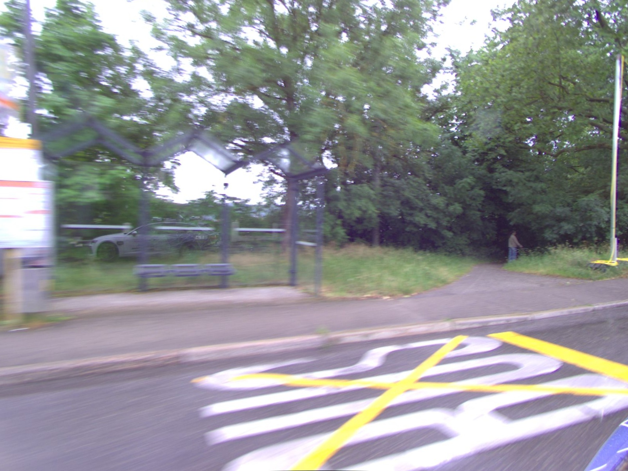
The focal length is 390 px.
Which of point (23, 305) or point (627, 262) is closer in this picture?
point (23, 305)

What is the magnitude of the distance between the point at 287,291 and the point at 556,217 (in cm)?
1324

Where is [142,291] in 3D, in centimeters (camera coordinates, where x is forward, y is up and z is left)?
(731, -100, 319)

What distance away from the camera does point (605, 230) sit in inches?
600

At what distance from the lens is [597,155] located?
58.5 ft

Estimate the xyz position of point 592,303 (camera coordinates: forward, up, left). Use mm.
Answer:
(7231, -1222, -5227)

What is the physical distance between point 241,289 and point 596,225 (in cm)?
1343

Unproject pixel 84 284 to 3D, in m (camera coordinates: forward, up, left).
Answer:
(7.66, -0.91, 4.46)

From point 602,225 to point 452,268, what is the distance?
7.77m

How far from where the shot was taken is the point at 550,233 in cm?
1532

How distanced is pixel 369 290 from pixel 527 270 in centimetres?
682

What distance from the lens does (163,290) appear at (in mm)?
7537

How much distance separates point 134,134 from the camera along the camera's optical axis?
10397 millimetres

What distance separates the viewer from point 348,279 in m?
8.00

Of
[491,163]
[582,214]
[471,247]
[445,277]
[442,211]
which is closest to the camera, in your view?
[445,277]

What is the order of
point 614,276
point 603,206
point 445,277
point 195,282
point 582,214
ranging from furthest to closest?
point 582,214
point 603,206
point 614,276
point 445,277
point 195,282

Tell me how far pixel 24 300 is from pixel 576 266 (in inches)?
497

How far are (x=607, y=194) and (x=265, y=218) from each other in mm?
13760

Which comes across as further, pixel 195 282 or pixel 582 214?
pixel 582 214

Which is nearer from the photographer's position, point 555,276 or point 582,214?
point 555,276

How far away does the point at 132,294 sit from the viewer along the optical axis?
7083mm

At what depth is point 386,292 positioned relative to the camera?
24.7ft

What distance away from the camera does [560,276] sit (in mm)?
10588
